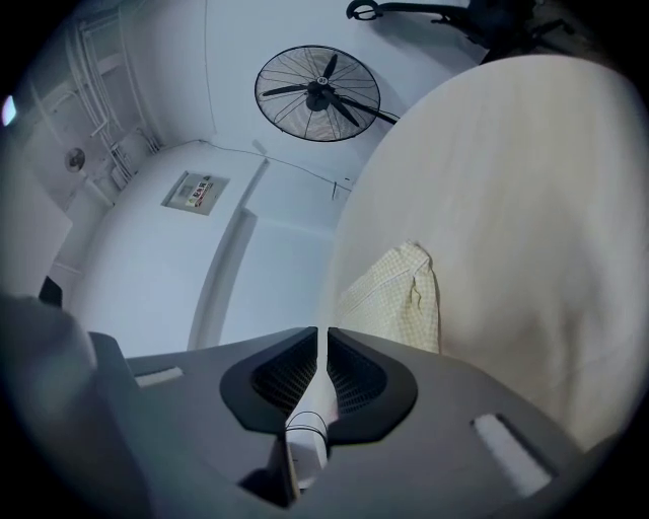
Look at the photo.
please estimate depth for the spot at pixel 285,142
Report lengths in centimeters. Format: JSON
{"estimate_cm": 127}
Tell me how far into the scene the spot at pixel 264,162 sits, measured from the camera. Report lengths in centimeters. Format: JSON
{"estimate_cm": 139}
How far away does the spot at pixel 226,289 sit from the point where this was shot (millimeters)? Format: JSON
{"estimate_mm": 1000}
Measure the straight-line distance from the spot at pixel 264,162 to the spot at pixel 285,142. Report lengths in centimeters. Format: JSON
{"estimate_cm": 31}
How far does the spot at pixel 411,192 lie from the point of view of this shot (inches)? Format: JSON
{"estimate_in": 9}
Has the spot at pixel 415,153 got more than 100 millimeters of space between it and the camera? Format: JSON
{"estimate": true}
